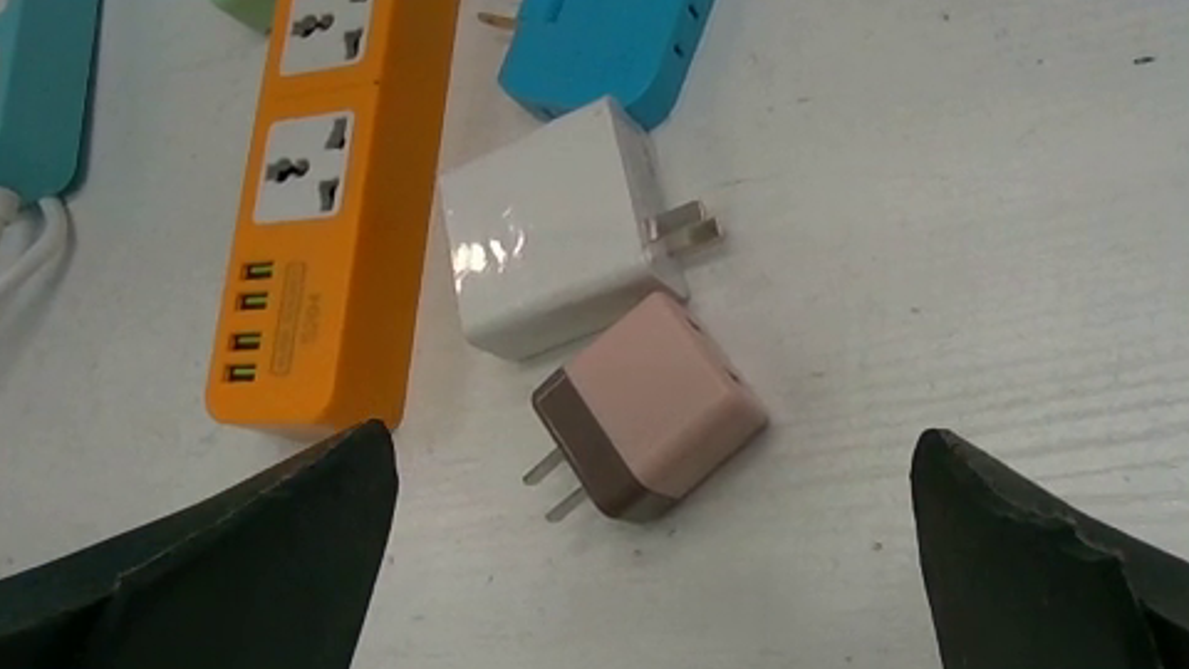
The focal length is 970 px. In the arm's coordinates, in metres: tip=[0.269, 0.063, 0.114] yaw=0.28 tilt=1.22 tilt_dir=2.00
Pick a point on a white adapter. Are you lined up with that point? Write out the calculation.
White adapter: pixel (568, 236)
Going straight down, the gripper lands at: (822, 526)
Error right in the picture ≈ -0.057 m
Error up in the picture ≈ 0.074 m
Picture right, in the arm's axes = (cos(yaw), sin(yaw)) = (cos(0.28), sin(0.28)) = (0.961, 0.276)
Picture up, in the arm's axes = (-sin(yaw), cos(yaw)) = (-0.276, 0.961)
Move = error right × picture right + error up × picture up = -0.057 × (0.961, 0.276) + 0.074 × (-0.276, 0.961) = (-0.075, 0.055) m
Goal = tip + move = (0.269, 0.063) + (-0.075, 0.055) = (0.194, 0.118) m
Distance to move = √((-0.075)² + 0.055²) = 0.093 m
Lined up (within 0.02 m)? 0.093 ≥ 0.02, so no
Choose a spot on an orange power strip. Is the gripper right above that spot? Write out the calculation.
Orange power strip: pixel (340, 167)
Going straight down, the gripper lands at: (822, 526)
Error right in the picture ≈ -0.132 m
Error up in the picture ≈ 0.106 m
Picture right, in the arm's axes = (cos(yaw), sin(yaw)) = (cos(0.28), sin(0.28)) = (0.961, 0.276)
Picture up, in the arm's axes = (-sin(yaw), cos(yaw)) = (-0.276, 0.961)
Move = error right × picture right + error up × picture up = -0.132 × (0.961, 0.276) + 0.106 × (-0.276, 0.961) = (-0.156, 0.065) m
Goal = tip + move = (0.269, 0.063) + (-0.156, 0.065) = (0.113, 0.128) m
Distance to move = √((-0.156)² + 0.065²) = 0.169 m
Lined up (within 0.02 m)? 0.169 ≥ 0.02, so no
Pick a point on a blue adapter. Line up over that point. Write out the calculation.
Blue adapter: pixel (610, 21)
Going straight down, the gripper lands at: (822, 526)
Error right in the picture ≈ -0.051 m
Error up in the picture ≈ 0.144 m
Picture right, in the arm's axes = (cos(yaw), sin(yaw)) = (cos(0.28), sin(0.28)) = (0.961, 0.276)
Picture up, in the arm's axes = (-sin(yaw), cos(yaw)) = (-0.276, 0.961)
Move = error right × picture right + error up × picture up = -0.051 × (0.961, 0.276) + 0.144 × (-0.276, 0.961) = (-0.089, 0.124) m
Goal = tip + move = (0.269, 0.063) + (-0.089, 0.124) = (0.180, 0.187) m
Distance to move = √((-0.089)² + 0.124²) = 0.153 m
Lined up before the move (within 0.02 m)? 0.153 ≥ 0.02, so no
